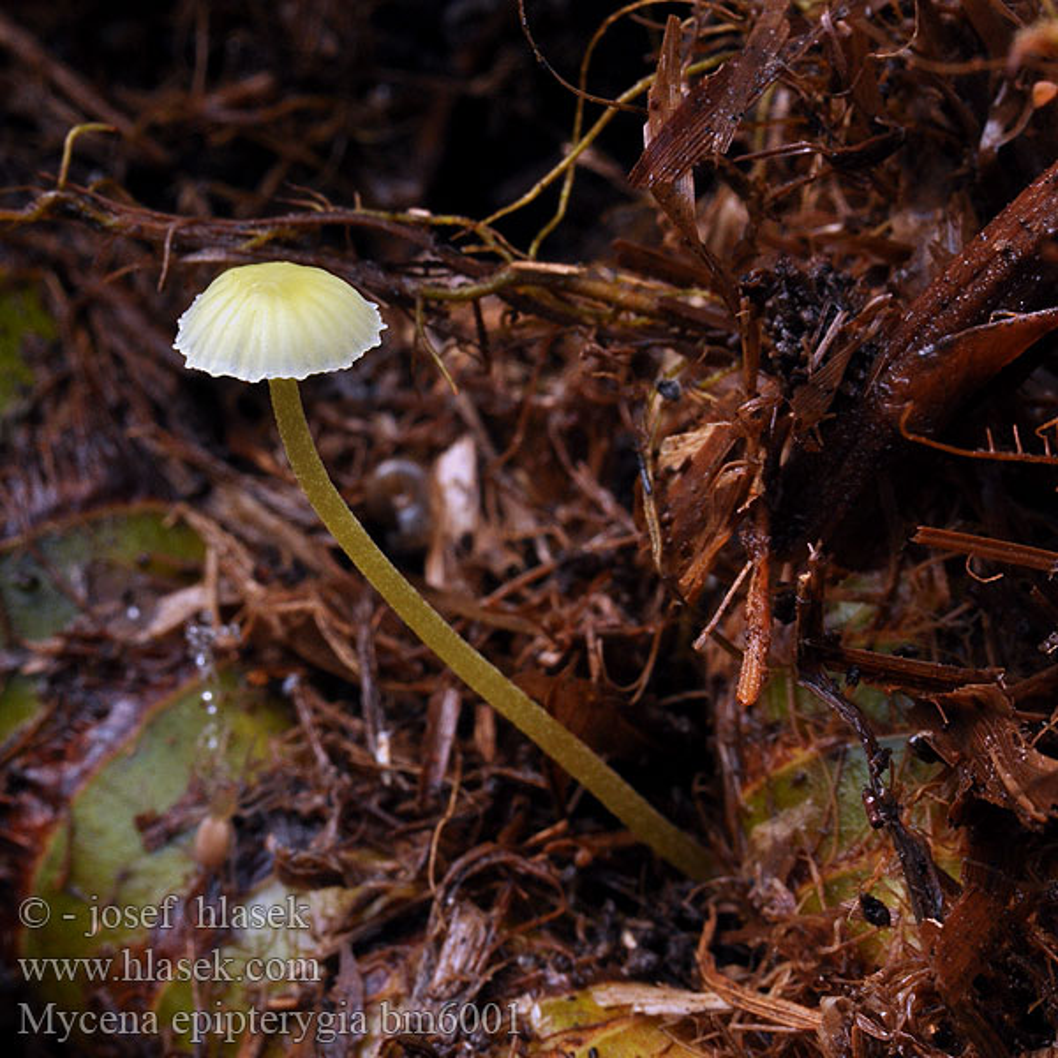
**Question:** I'd like to know which is nearer the camera: the point at (201, 245) or the mushroom cap at pixel (277, 323).
**Answer:** The mushroom cap at pixel (277, 323)

**Question:** Who is nearer to the camera, the mushroom at pixel (323, 341) or the point at (290, 903)?
**Answer:** The mushroom at pixel (323, 341)

**Question:** Find the depth of the point at (170, 235). Round it.
**Answer:** 11 cm

**Question:** distance camera the point at (178, 621)
Round it.
**Answer:** 13 cm

**Question:** Please compute the straight-line distance between the mushroom at pixel (323, 341) and the point at (290, 903). Round it.
**Answer:** 5 cm

**Question:** Length of the straight line joining the point at (178, 621) and the mushroom cap at pixel (277, 323)? Round it.
**Answer:** 5 cm

